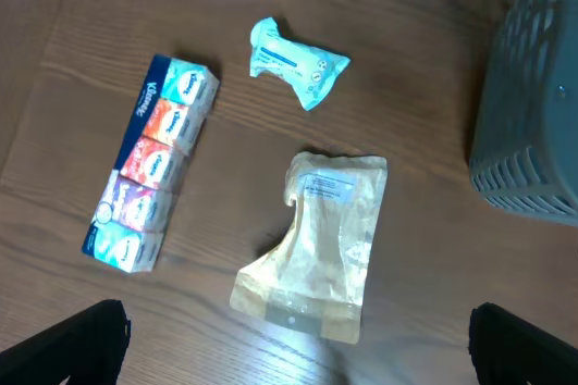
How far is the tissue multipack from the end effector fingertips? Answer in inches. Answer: Straight-line range from the fingertips to the tissue multipack: 14.8in.
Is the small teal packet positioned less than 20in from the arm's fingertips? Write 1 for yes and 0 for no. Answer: 1
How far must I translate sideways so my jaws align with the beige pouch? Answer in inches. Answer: Seen from the wrist camera, the beige pouch is offset from the fingertips by 0.9in to the right.
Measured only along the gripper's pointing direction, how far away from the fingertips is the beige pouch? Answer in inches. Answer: The forward distance from the fingertips along the gripper's pointing direction to the beige pouch is 10.8in.
